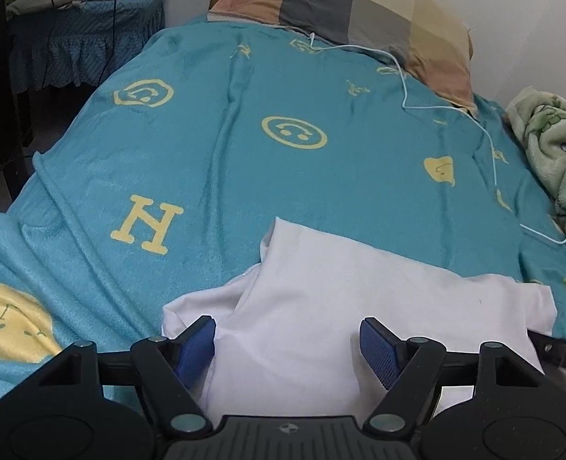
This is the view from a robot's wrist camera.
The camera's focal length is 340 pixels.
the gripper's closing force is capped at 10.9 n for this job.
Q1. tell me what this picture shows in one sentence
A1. black grippers with blue tips are at a crumpled white cloth lying on a bed with a teal printed sheet.

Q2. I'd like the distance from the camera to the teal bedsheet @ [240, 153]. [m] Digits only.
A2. 0.311

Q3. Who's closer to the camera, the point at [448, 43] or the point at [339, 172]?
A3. point at [339, 172]

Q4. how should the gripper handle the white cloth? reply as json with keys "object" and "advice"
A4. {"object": "white cloth", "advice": "pinch a raised fold gently and lift slowly, without grabbing the sheet underneath"}

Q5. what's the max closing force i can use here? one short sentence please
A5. the closing force is capped at 10.9 n.

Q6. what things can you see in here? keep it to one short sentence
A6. a white cloth, a teal sheet with yellow prints, a striped pillow, a thin white cable, a pale green fuzzy blanket and black grippers with blue tips.

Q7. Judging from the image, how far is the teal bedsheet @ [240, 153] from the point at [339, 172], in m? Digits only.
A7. 0.101

